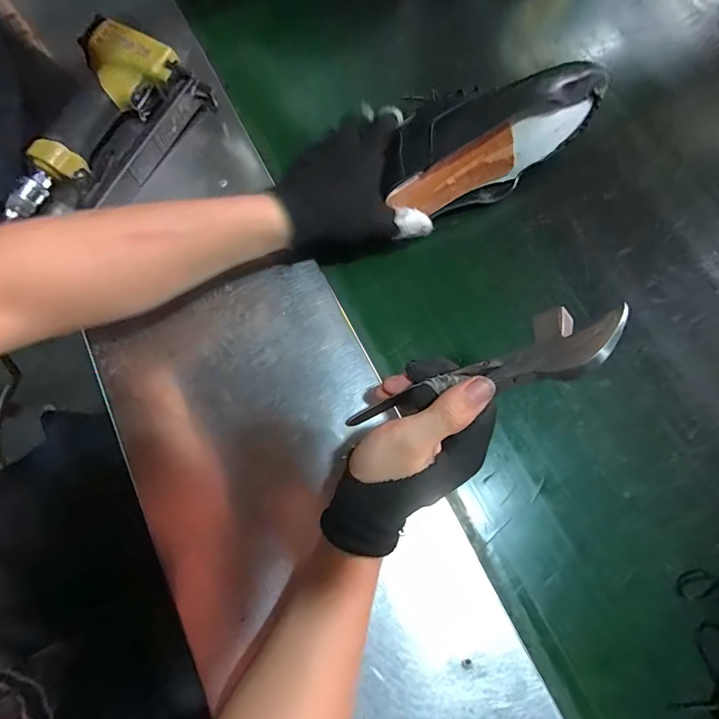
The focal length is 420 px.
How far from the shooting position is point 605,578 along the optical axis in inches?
13.13

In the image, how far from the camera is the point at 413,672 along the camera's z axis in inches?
11.83

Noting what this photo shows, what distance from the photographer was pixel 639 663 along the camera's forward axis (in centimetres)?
31.8

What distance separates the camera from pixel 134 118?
1.437ft

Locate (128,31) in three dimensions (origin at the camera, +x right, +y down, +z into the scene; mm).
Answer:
(-233, -330, 423)

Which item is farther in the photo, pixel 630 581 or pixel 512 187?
pixel 512 187

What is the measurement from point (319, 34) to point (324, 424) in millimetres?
530

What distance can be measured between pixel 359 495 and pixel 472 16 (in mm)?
623

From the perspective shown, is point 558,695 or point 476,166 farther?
point 476,166

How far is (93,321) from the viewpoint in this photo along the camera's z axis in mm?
319

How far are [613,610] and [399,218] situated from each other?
1.192ft

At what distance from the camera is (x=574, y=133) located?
16.80 inches

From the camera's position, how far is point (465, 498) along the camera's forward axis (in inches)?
13.84

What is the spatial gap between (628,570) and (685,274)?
277 millimetres

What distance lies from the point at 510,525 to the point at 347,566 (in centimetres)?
16.2

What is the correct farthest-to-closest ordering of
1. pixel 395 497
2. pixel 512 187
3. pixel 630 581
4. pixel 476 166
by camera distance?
1. pixel 512 187
2. pixel 476 166
3. pixel 630 581
4. pixel 395 497

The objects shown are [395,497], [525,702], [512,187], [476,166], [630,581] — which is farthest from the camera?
[512,187]

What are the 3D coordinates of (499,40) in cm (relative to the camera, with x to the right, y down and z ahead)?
(18.6, -42.6, 56.0)

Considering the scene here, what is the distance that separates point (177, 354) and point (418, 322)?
23.4 cm

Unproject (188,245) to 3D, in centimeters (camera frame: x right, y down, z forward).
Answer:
(-12.8, -8.6, 31.5)

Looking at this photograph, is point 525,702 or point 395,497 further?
point 525,702

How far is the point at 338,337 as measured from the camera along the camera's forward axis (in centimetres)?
37.3

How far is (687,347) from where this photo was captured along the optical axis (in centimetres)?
38.3
